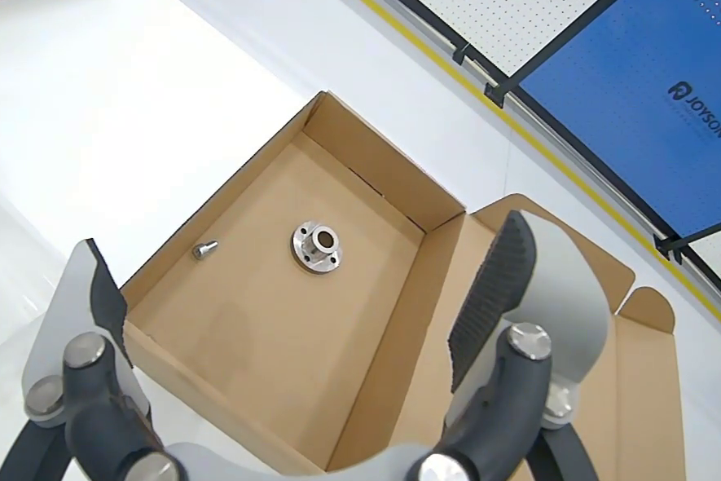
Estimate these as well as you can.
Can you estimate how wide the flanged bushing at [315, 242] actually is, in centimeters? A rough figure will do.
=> 5 cm
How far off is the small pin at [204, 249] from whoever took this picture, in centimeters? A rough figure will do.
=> 34 cm
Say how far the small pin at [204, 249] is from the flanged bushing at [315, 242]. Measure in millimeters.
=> 101 mm
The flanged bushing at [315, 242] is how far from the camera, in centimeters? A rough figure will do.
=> 37 cm
